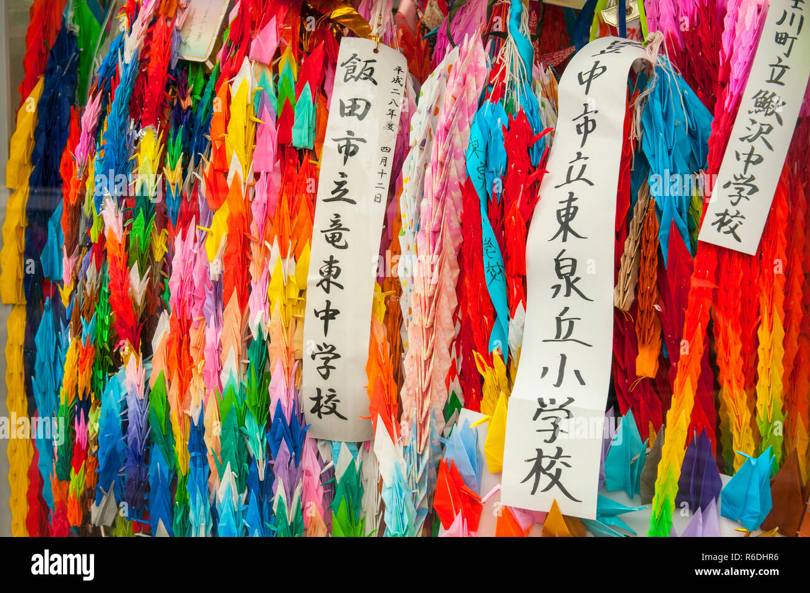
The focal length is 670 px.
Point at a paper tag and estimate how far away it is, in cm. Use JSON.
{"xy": [569, 293], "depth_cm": 61.0}
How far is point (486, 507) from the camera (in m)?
0.63
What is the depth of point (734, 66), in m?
0.60
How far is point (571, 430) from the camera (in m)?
0.59
